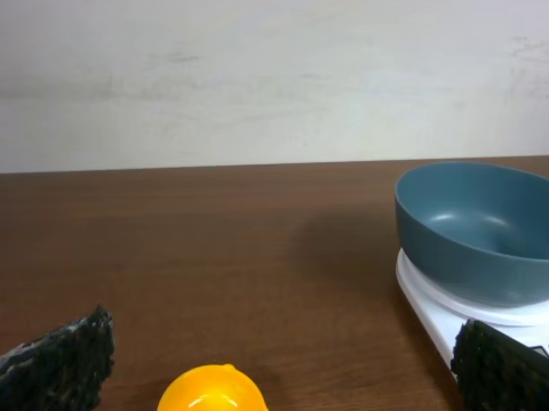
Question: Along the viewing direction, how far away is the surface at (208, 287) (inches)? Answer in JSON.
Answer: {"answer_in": 14.5}

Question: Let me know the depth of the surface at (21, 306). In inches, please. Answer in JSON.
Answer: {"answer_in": 13.6}

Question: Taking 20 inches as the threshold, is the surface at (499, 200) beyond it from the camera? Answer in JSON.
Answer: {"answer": false}

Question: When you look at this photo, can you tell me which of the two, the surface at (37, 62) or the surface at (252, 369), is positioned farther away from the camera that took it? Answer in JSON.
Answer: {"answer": "surface at (37, 62)"}

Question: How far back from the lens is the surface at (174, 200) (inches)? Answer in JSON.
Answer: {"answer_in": 20.6}

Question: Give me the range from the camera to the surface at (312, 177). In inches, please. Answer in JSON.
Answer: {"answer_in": 23.3}

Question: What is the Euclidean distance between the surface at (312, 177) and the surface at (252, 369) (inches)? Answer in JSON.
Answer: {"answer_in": 14.1}

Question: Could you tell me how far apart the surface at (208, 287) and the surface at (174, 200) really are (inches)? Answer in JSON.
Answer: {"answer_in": 7.6}

